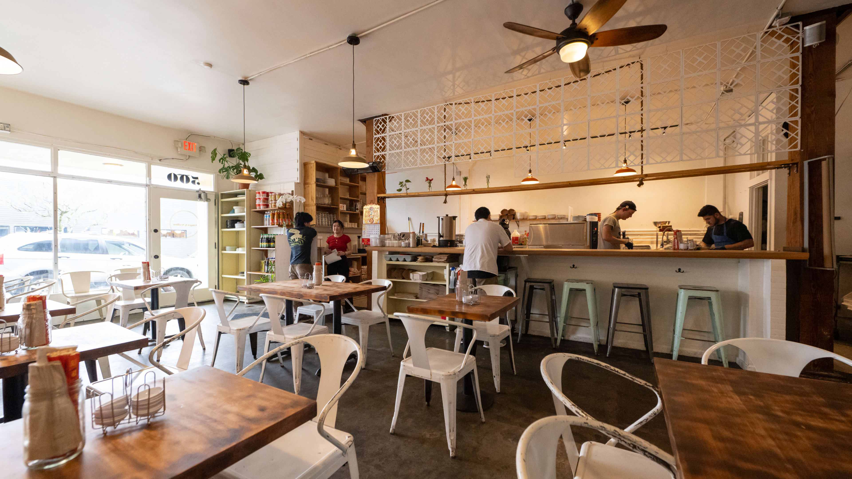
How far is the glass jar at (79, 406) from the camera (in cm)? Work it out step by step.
Endpoints: (80, 380), (28, 468)
True span ≈ 25.1 cm
Span in the image = √((80 - 28)² + (468 - 380)²) = 102 px
Focal length ≈ 360 px
Depth = focal length × true span / span in the image = 360 × 25.1 / 102 = 88.6 cm
